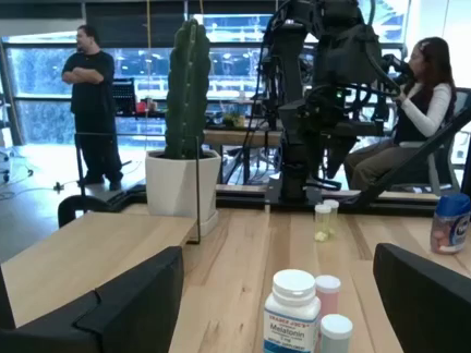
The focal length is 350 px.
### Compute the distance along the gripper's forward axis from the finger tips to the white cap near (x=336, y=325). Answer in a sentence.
The approach depth from the fingertips to the white cap near (x=336, y=325) is about 14.7 centimetres.

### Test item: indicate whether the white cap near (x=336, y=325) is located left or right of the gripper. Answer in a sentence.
Relative to the end effector, the white cap near (x=336, y=325) falls on the right.

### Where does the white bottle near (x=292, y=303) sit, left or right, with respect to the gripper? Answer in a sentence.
In the photo, the white bottle near (x=292, y=303) is found to the right of the gripper.

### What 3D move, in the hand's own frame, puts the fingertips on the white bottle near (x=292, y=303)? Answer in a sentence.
The TCP reaches the white bottle near (x=292, y=303) after a tool-frame translation of 3.0 centimetres right, 13.7 centimetres down and 16.6 centimetres forward.

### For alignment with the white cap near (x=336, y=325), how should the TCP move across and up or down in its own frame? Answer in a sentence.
In gripper coordinates, pointing the fingers straight at the white cap near (x=336, y=325) calls for a shift of 6.5 centimetres right and 14.6 centimetres down.

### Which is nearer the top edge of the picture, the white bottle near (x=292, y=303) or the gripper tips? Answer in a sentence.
The gripper tips are closer to the top edge than the white bottle near (x=292, y=303).

